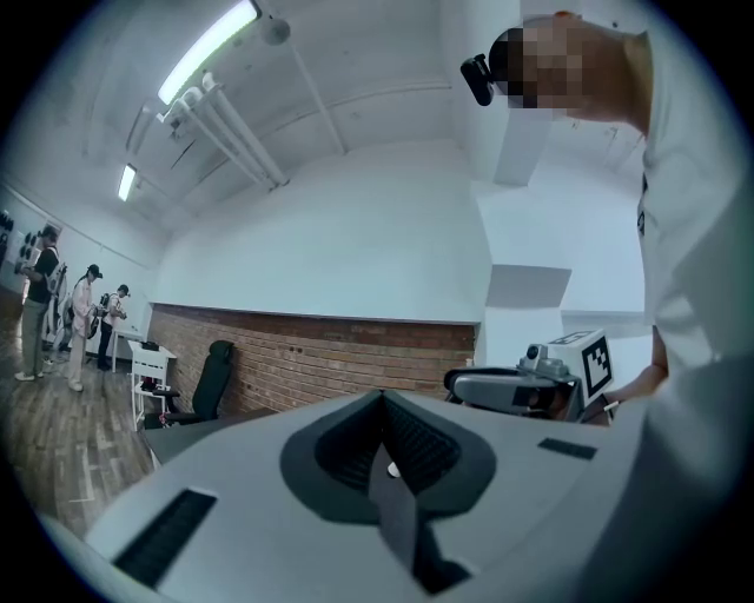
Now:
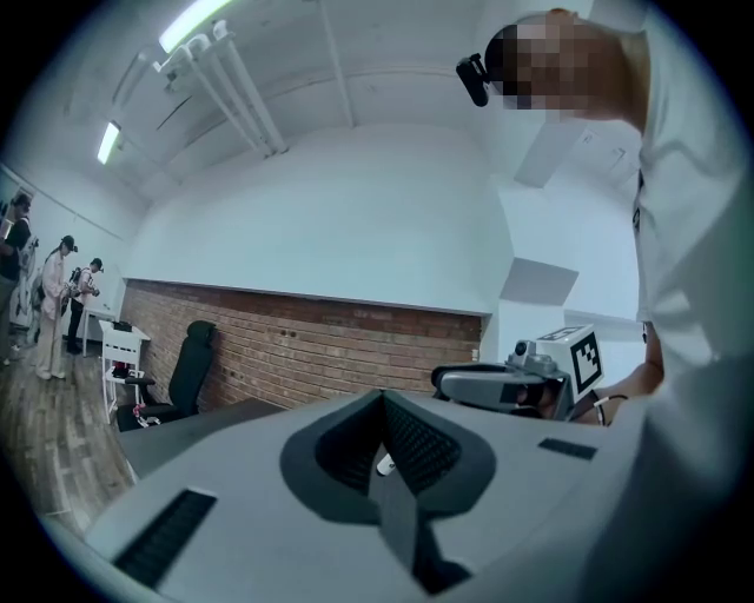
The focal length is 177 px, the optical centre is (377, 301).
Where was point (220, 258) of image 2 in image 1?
[236, 285]
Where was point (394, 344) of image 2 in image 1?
[388, 356]
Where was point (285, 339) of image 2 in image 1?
[293, 355]
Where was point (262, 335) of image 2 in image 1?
[273, 351]
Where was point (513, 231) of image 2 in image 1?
[491, 237]
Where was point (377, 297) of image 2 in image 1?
[368, 313]
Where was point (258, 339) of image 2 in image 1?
[270, 355]
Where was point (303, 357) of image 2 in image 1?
[308, 370]
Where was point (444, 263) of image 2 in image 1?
[430, 276]
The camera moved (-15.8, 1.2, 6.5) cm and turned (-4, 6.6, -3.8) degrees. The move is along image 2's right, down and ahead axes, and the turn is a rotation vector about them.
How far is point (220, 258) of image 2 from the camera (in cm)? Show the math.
In image 1: (236, 285)
Lens distortion: too large to triangulate
Depth by eye: about 104.8 cm
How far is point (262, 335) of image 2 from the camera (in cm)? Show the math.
In image 1: (273, 351)
Lens distortion: too large to triangulate
Depth by eye: about 102.3 cm
